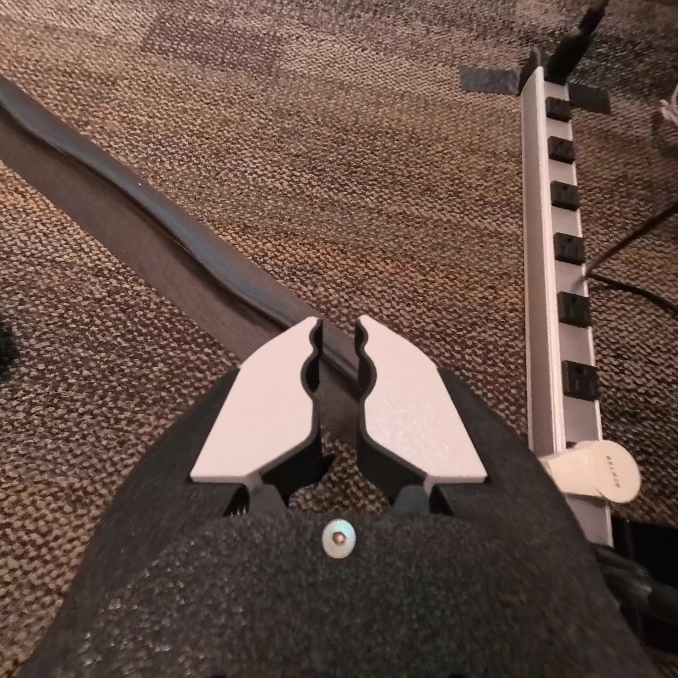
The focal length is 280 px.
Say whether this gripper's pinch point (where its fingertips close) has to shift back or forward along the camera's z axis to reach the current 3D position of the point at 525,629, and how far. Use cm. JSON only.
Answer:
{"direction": "back", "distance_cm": 10.4}

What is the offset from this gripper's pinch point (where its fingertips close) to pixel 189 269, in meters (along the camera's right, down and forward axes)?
(-0.145, -0.058, 0.132)

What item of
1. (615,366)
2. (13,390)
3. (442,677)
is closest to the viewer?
(442,677)

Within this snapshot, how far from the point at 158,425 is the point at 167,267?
148mm

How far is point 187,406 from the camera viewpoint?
24.0cm

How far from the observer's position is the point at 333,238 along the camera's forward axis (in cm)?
29.9

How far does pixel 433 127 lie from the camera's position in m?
0.355

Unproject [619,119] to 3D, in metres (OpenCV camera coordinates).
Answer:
(0.373, -0.293, 0.379)

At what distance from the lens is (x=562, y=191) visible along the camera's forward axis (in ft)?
0.933

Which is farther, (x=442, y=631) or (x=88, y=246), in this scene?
(x=88, y=246)

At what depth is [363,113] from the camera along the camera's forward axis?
35.6 cm

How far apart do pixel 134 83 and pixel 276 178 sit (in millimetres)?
227

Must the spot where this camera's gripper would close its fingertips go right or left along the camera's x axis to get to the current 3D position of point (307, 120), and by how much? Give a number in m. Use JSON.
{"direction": "left", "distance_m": 0.039}

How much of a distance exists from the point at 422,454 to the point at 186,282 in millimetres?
275

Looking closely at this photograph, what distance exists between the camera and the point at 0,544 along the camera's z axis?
0.669 feet

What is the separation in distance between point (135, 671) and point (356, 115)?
454 millimetres

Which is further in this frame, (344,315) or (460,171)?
(460,171)

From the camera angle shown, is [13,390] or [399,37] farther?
[399,37]

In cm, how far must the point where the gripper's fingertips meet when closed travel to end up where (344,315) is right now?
13.0

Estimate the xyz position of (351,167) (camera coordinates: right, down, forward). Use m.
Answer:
(0.014, -0.198, 0.329)

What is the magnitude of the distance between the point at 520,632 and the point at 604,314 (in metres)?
0.356

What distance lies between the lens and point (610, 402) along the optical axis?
0.861 ft

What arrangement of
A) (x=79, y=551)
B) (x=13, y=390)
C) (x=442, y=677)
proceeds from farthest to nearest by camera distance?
(x=13, y=390), (x=79, y=551), (x=442, y=677)

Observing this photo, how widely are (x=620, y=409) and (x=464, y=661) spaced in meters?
0.330

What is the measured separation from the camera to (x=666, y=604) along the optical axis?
14.8cm

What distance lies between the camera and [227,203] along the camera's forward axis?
0.304 meters

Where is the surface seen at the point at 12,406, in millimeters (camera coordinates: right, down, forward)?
(-267, 55, 232)
